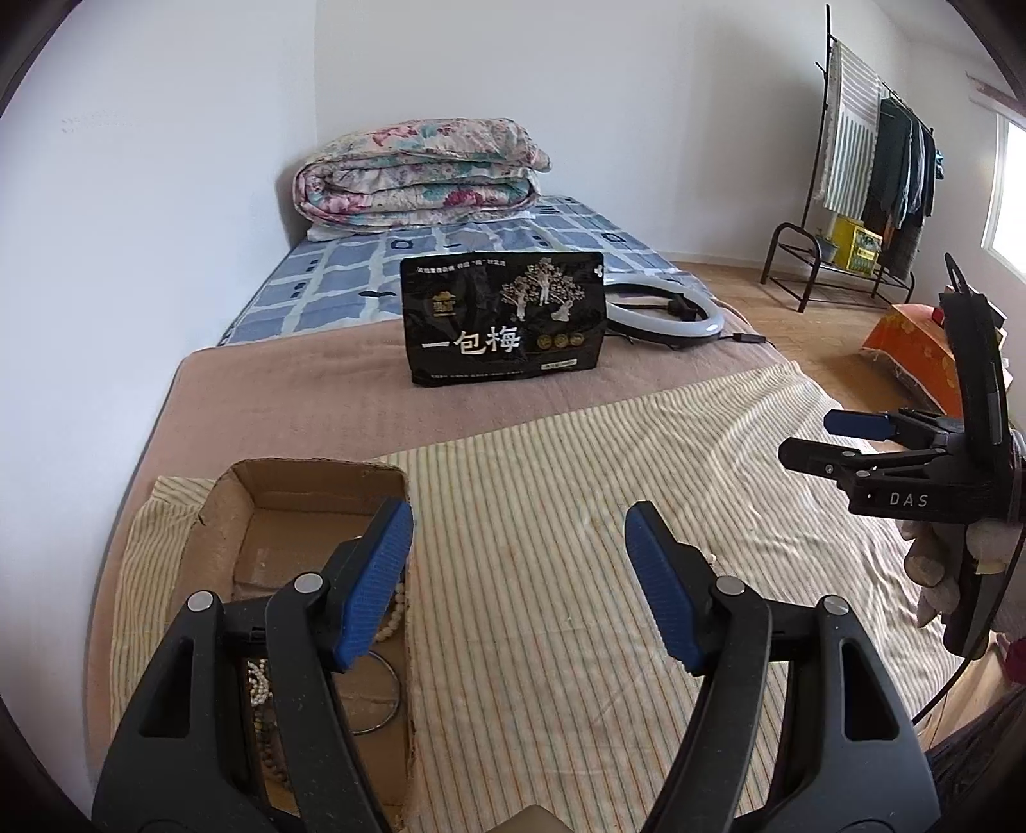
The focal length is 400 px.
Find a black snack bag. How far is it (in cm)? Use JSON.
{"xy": [482, 316], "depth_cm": 43.5}
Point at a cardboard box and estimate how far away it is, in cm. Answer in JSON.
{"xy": [272, 521], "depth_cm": 29.0}
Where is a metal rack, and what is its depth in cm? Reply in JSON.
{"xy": [810, 255], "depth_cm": 148.9}
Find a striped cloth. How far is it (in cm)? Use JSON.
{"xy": [546, 689], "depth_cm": 21.5}
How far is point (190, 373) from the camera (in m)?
0.44
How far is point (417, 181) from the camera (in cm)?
95.9
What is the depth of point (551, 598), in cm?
27.0
